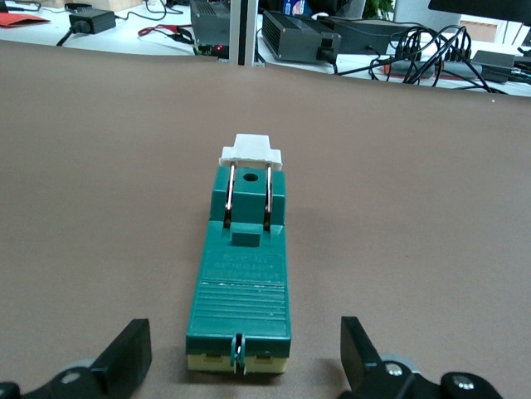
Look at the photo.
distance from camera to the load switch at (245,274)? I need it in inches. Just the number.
5.9
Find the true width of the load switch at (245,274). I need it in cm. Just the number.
4.2
